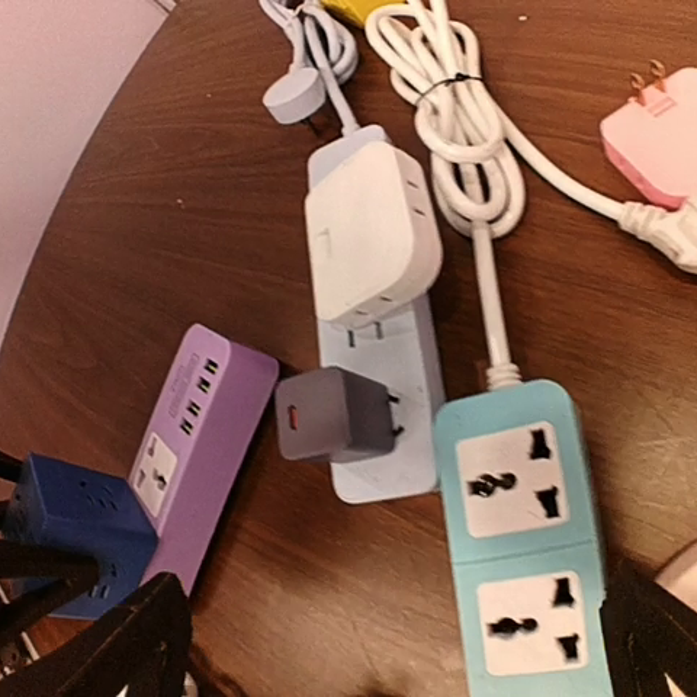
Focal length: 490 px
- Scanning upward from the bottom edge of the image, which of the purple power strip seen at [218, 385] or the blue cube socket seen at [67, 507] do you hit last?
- The purple power strip
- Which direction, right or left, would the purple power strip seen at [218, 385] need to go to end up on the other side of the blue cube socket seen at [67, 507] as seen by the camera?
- Left
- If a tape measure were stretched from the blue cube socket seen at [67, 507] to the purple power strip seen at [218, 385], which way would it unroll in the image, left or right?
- Right
